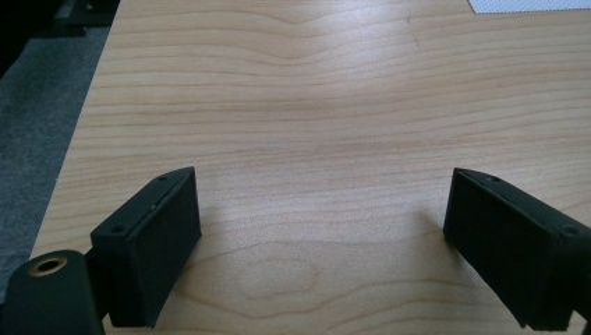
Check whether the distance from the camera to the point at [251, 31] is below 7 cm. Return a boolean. False
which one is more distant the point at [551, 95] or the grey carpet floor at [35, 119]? The grey carpet floor at [35, 119], I'd say.
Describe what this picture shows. Two black gripper fingers are held open over a mostly bare light wood-grain tabletop, with a pale textured item at the top right corner and grey floor visible on the left.
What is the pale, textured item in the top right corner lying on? The wooden tabletop
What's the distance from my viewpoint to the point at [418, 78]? 13.3 cm, roughly.
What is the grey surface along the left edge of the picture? It is the floor, which looks like grey carpet.
